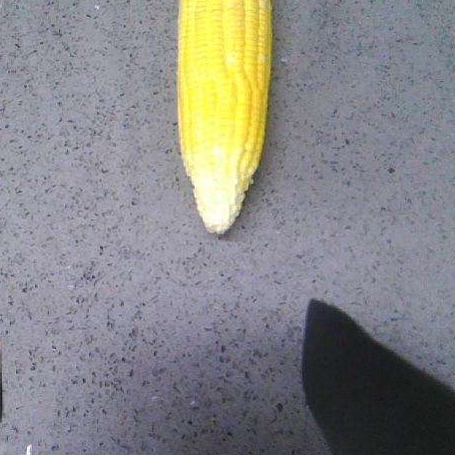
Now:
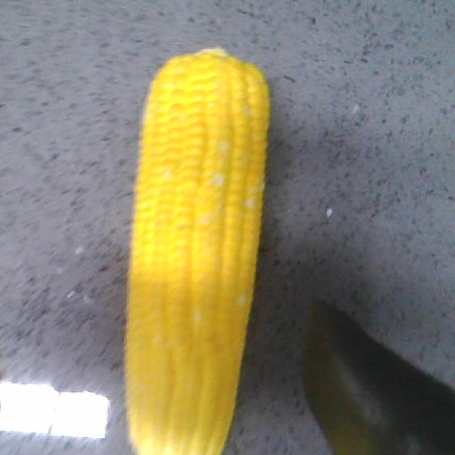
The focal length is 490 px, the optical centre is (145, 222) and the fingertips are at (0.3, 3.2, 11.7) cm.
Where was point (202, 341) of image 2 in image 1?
[235, 72]
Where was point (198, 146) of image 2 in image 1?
out of view
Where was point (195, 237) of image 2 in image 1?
[225, 15]
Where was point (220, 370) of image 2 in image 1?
[250, 94]
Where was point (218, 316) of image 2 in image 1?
[245, 59]
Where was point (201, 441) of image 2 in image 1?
[240, 141]
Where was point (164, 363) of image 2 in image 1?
[208, 89]
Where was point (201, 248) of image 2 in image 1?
[229, 20]
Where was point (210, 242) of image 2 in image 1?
[235, 15]
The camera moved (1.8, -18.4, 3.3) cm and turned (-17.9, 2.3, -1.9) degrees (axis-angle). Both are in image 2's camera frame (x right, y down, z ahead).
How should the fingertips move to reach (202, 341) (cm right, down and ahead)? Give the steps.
In image 1: (235, 72)
Lens distortion: small
With the camera's turn undone = (235, 72) rotated by (17.9, -2.3, 1.9) degrees = (236, -115)
Parallax in y = -115 - 341 = -456 px
Pixels from centre = -115 - 222 = -337 px
Depth = (focal length × move down - pixels from centre × move ahead) / parallax = (490 × (-18.4) - (-337) × 3.3) / (-456) = (-9016 - (-1112.1)) / (-456) = -7903.9 / (-456) = 17.3 cm
Right of the camera = (x - centre x) × depth / focal length = (202 - 145) × 17.3 / 490 = 2.0 cm
Down from the camera = (y - centre y) × depth / focal length = (341 - 222) × 17.3 / 490 = 4.2 cm
From the fingertips = (right, down, depth) - fingertips = (2.0, 4.2, 17.3) - (0.3, 3.2, 11.7) = (1.7, 1.0, 5.6) cm
Between the fingers? no
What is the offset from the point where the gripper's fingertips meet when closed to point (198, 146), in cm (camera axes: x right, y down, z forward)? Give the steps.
In image 1: out of view, so can't triangulate
Depth by eye ≈ 18.1 cm
Right of the camera = (x - centre x) × depth / focal length = (198 - 145) × 18.1 / 490 = 2.0 cm
Down from the camera = (y - centre y) × depth / focal length = (146 - 222) × 18.1 / 490 = -2.8 cm
From the fingertips = (right, down, depth) - fingertips = (2.0, -2.8, 18.1) - (0.3, 3.2, 11.7) = (1.7, -6.0, 6.4) cm
Between the fingers? no
